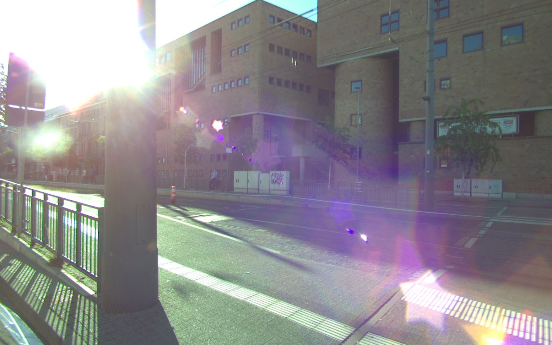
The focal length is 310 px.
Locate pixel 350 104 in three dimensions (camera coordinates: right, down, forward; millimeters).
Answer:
(7546, -6697, 31956)

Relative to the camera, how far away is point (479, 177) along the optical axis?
2094cm

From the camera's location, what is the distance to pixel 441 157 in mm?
27205

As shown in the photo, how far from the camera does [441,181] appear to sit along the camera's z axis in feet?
89.4

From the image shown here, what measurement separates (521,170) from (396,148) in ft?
42.6

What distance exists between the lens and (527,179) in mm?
23992

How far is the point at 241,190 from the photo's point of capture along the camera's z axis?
1978 centimetres

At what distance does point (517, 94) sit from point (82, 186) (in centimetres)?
3907

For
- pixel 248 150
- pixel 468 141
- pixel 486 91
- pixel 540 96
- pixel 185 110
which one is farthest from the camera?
pixel 185 110

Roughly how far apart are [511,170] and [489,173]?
1348 mm

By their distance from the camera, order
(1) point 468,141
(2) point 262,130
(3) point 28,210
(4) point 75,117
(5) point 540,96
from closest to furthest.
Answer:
(3) point 28,210, (1) point 468,141, (5) point 540,96, (2) point 262,130, (4) point 75,117

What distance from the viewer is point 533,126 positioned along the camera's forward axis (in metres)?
29.0

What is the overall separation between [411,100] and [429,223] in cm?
2140

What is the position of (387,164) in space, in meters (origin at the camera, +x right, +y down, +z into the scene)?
(11.15, -0.77, 31.80)

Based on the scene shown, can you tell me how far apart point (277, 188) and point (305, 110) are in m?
24.1

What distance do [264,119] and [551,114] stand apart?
26310 millimetres

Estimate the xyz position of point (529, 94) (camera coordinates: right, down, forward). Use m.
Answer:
(18.83, -5.66, 23.96)

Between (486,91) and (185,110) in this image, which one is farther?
(185,110)

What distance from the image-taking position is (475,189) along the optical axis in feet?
83.6

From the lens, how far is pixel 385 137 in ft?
104

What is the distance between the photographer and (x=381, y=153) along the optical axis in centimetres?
3139

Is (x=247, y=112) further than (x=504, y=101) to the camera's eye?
Yes

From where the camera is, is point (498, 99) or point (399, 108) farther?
point (399, 108)
